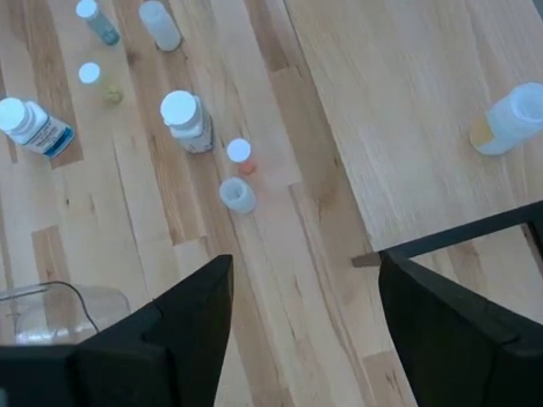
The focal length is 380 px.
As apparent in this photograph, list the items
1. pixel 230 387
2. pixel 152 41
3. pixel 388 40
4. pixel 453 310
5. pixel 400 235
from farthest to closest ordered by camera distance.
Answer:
1. pixel 152 41
2. pixel 230 387
3. pixel 388 40
4. pixel 400 235
5. pixel 453 310

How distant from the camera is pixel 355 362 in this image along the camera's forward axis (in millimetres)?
421

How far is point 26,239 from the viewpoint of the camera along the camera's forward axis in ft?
1.578

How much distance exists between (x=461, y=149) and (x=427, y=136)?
28 mm

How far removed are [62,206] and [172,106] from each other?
8.39 inches

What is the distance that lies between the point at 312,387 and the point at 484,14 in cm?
40.5

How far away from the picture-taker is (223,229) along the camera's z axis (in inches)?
18.14

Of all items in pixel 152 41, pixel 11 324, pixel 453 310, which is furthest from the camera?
pixel 152 41

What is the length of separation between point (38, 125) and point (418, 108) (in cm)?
41.4

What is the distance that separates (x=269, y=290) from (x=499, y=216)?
0.260 metres

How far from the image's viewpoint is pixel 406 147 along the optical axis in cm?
30.7

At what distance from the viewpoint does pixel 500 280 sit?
42.3 centimetres

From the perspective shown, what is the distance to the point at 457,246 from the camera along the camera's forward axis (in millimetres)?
434

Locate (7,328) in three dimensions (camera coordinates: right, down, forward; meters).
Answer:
(-0.327, 0.155, 0.462)

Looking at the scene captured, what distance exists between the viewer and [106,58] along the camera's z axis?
1.696ft

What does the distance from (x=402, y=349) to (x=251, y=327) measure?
0.367m

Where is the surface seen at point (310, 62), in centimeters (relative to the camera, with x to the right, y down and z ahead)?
(3.4, -12.3, 32.9)

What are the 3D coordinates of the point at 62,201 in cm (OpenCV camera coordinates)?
(-27.1, -0.3, 48.6)

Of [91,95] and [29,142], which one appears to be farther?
[91,95]

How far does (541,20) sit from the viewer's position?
315 millimetres

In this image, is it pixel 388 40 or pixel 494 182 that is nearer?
pixel 494 182

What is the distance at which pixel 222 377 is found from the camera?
1.414 ft

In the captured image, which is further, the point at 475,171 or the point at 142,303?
the point at 142,303
